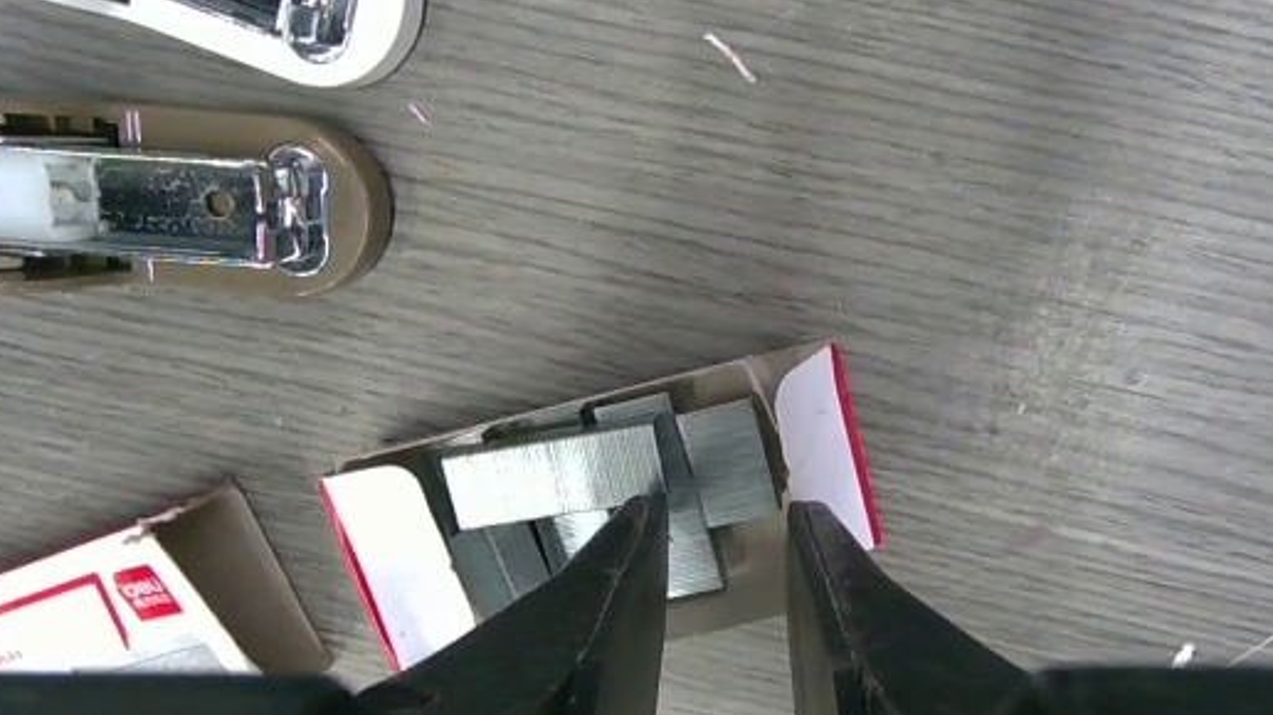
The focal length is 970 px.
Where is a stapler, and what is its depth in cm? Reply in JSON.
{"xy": [87, 191], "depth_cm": 13.9}
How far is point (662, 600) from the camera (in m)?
0.138
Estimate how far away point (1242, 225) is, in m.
0.144
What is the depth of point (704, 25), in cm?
14.2
